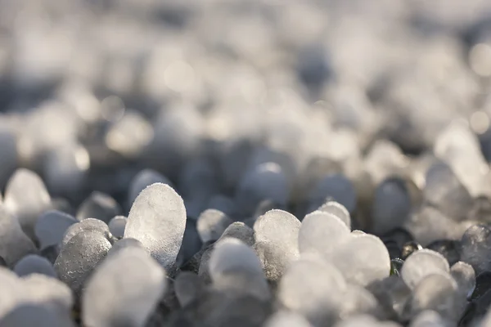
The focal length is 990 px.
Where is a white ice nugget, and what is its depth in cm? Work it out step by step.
Pixel: (158, 222)
Opposite edges: (152, 184), (169, 272)
Size in the image = sqrt((169 - 152)^2 + (272 - 184)^2) = 90 px
Actual size: about 3.0 cm
Depth = focal length * actual size / size in the image = 990 * 3.0 / 90 = 33.0 cm
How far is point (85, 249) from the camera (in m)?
0.327
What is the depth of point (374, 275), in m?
0.313
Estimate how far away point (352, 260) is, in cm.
30.9
